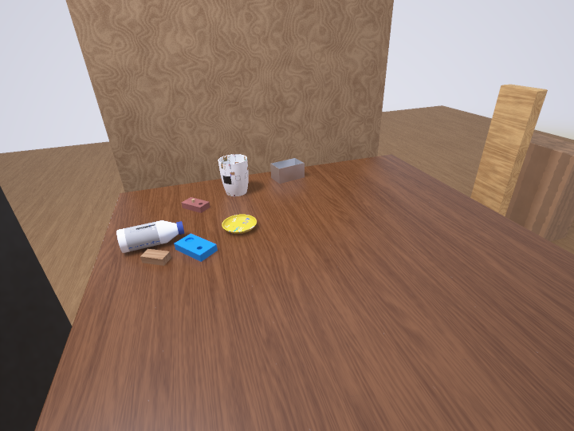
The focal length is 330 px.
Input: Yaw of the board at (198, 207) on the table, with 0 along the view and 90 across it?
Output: approximately 60°
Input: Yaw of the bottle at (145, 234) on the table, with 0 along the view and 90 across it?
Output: approximately 68°
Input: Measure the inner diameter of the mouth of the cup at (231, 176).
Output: approximately 3 inches
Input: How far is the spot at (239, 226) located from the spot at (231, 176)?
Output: approximately 7 inches
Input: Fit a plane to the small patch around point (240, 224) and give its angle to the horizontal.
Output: approximately 1°
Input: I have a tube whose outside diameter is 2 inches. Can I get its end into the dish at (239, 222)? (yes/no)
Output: yes
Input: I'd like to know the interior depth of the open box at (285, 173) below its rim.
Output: approximately 2 inches
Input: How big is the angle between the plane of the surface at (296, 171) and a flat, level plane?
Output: approximately 90°
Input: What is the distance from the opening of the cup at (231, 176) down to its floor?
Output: approximately 4 inches
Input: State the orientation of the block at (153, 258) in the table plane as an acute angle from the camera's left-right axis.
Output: approximately 14°
